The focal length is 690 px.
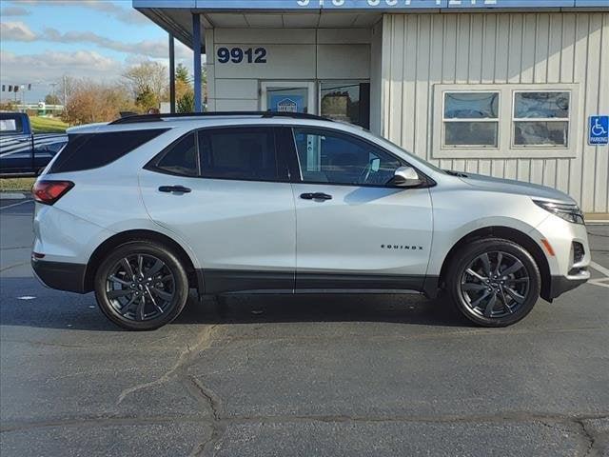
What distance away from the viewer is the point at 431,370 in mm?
4906

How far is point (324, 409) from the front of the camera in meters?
4.23

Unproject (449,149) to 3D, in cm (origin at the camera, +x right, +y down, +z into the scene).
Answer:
(253, -137, 1201)

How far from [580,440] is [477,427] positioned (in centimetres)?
55

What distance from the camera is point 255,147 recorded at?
19.4 ft

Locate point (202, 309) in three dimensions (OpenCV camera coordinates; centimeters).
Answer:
(-100, 80, 673)

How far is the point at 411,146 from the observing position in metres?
12.0

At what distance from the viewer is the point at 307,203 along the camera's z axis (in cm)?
571

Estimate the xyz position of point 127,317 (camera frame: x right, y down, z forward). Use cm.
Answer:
(-151, 76, 588)

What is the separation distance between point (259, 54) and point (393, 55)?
323cm

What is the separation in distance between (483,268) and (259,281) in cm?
190

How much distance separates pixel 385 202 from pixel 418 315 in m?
1.29

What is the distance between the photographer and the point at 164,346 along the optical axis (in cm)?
557

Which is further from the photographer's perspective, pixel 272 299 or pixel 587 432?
pixel 272 299

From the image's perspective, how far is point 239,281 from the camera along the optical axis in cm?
584

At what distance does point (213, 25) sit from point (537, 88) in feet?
20.3

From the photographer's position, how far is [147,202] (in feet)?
18.8

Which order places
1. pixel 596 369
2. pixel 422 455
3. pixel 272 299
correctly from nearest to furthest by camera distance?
pixel 422 455
pixel 596 369
pixel 272 299

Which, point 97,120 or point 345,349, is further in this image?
point 97,120

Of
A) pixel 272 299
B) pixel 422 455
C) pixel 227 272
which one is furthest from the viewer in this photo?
pixel 272 299

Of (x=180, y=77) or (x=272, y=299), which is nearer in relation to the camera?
(x=272, y=299)

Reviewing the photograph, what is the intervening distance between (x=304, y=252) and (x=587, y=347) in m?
2.36

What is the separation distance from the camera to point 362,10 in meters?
11.4
